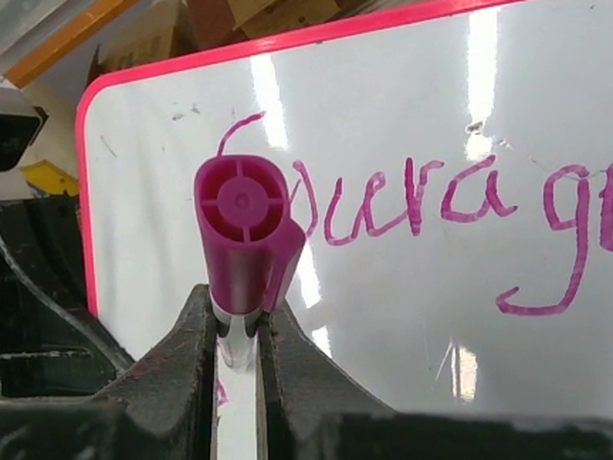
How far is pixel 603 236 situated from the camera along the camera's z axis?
0.15 meters

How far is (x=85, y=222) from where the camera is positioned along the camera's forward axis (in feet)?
0.87

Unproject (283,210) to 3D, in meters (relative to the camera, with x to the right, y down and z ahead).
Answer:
(-0.003, -0.003, 0.072)

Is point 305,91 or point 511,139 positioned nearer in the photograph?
point 511,139

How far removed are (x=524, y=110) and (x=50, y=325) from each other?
9.04 inches

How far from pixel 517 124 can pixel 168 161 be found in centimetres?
13.7

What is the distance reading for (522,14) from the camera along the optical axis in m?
0.16

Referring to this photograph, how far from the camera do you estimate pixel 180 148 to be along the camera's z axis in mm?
228

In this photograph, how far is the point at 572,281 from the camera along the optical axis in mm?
159

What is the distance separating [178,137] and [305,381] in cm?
16.3

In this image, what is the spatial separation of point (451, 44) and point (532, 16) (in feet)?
0.07

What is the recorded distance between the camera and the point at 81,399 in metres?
0.26

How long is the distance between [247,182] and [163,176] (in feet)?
0.57

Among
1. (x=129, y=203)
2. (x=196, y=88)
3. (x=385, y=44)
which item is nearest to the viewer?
(x=385, y=44)

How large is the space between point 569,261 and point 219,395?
0.474 ft

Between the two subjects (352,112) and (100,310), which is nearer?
(352,112)

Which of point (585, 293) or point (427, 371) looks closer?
point (585, 293)

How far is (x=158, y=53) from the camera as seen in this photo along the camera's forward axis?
50.3cm

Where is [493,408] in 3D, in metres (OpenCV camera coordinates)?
(0.056, 0.054, 0.173)

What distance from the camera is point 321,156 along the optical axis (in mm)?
195

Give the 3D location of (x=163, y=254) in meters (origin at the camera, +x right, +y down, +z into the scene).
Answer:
(-0.063, 0.011, 0.240)

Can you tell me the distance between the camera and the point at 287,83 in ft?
0.65

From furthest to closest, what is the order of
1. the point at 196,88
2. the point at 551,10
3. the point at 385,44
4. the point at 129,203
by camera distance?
the point at 129,203 > the point at 196,88 > the point at 385,44 > the point at 551,10
